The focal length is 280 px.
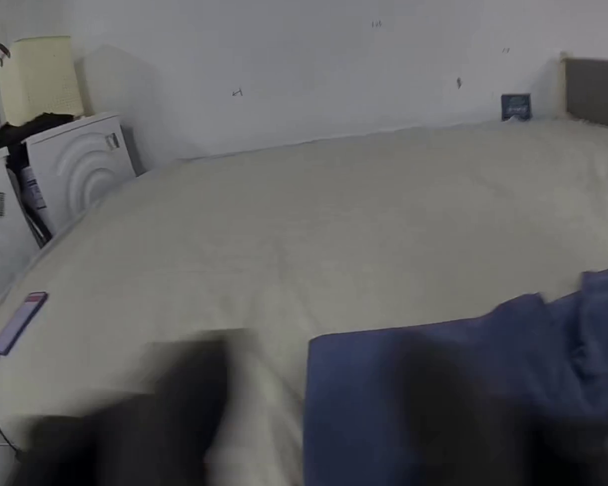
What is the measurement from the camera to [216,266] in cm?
40.9

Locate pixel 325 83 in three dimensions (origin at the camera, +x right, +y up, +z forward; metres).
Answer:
(0.086, 0.670, 1.060)

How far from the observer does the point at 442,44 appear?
0.904m

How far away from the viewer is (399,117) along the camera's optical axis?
1.101m

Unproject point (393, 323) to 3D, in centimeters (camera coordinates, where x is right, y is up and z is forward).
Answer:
(8.8, -8.1, 26.7)

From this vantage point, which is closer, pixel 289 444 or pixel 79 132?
pixel 289 444

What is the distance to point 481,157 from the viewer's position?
595 mm

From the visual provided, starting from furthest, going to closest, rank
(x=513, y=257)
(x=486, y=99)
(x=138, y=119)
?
(x=138, y=119) > (x=486, y=99) > (x=513, y=257)

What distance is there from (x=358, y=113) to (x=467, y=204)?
855mm

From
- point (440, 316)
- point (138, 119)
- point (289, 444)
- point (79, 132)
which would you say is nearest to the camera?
point (289, 444)

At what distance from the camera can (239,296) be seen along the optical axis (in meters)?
0.346

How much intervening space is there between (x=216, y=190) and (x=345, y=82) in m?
0.752

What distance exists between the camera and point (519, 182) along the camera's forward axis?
0.443m

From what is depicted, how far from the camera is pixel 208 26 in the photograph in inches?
37.75

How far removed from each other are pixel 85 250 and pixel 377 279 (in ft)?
2.093

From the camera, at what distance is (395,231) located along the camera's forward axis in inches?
15.73

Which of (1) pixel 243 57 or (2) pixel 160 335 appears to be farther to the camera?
(1) pixel 243 57

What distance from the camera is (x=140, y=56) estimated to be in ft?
3.407

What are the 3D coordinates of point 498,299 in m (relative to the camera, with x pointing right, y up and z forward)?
(0.203, -0.066, 0.251)

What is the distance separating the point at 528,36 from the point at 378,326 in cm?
150.7

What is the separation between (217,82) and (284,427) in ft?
4.268

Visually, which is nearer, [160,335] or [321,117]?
[160,335]

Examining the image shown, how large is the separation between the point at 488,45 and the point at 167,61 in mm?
1495
